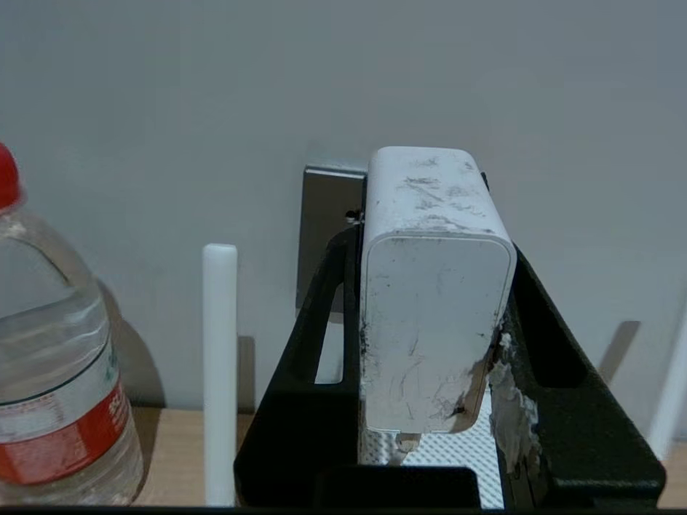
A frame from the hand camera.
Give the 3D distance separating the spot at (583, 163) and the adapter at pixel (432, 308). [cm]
20.2 centimeters
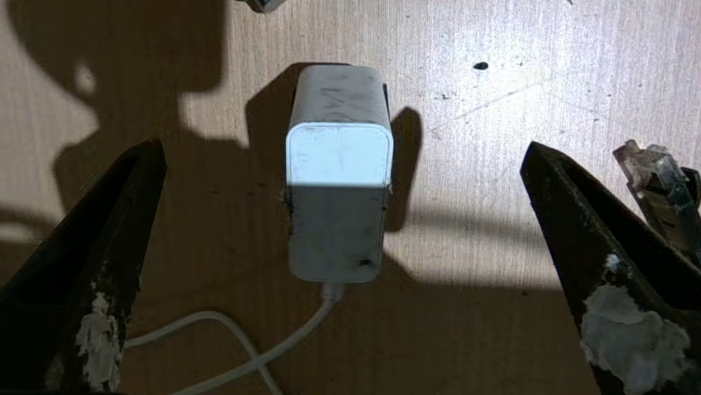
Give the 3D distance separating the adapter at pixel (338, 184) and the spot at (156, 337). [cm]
12.7 centimeters
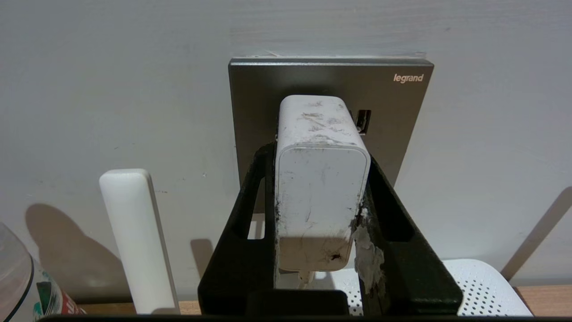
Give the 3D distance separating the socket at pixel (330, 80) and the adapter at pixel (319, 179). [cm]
5.0 centimeters
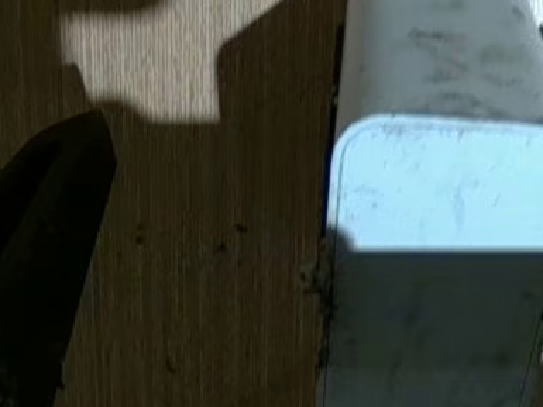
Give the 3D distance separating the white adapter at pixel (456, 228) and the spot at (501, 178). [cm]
0.8 centimeters
